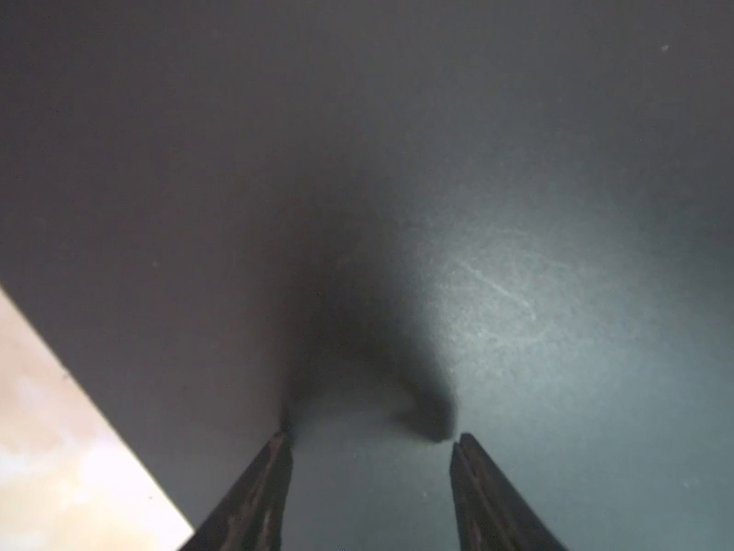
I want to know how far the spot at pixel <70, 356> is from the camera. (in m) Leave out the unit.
0.085

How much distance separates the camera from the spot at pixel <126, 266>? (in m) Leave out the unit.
0.077

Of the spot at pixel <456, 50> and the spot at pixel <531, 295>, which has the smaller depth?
spot at pixel <456, 50>

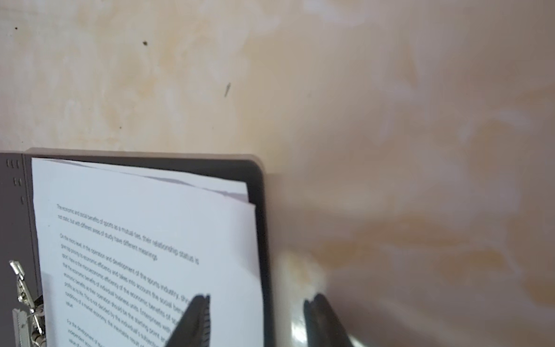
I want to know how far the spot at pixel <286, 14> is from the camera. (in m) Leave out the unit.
0.094

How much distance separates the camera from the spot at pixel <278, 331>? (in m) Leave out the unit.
0.119

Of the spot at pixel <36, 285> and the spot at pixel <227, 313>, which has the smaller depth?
spot at pixel <227, 313>

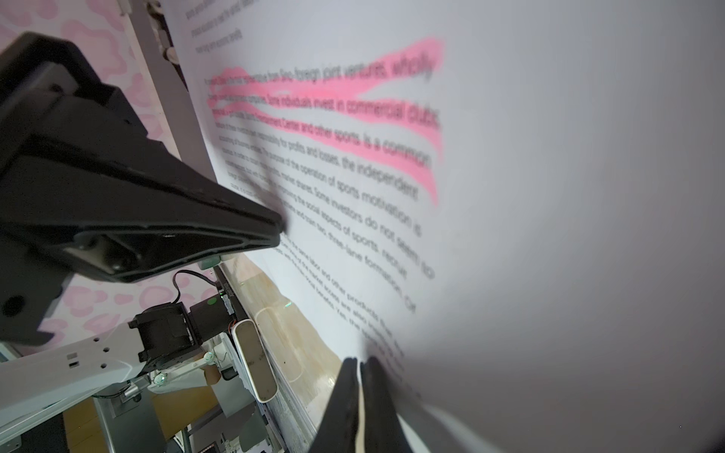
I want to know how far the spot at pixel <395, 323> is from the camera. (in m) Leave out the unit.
0.074

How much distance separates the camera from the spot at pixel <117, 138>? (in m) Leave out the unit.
0.089

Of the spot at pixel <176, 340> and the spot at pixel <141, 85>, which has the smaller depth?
spot at pixel <176, 340>

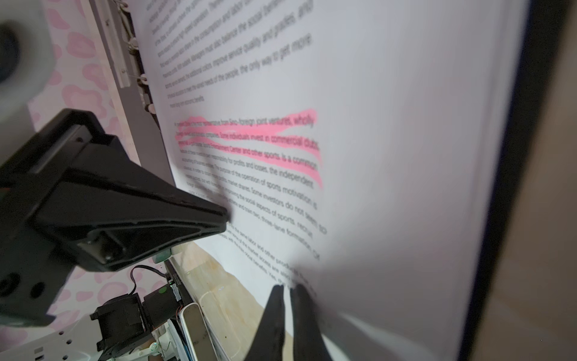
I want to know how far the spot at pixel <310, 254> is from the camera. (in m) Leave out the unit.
0.080

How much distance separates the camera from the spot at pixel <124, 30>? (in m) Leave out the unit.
0.151

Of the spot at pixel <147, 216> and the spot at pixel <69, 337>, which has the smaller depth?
spot at pixel <147, 216>

